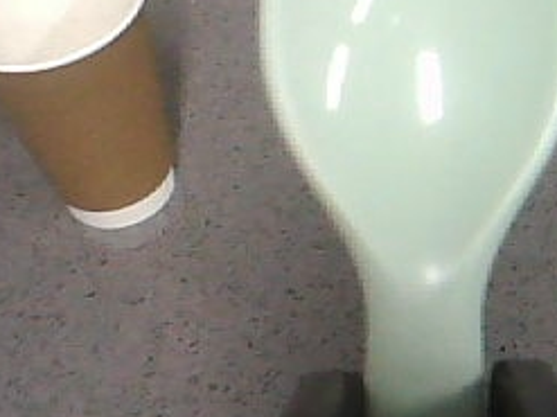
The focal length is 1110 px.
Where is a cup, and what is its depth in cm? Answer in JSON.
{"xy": [46, 19], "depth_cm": 55.2}
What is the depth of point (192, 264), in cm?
56.2
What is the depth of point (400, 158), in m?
0.134
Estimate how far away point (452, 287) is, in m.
0.122
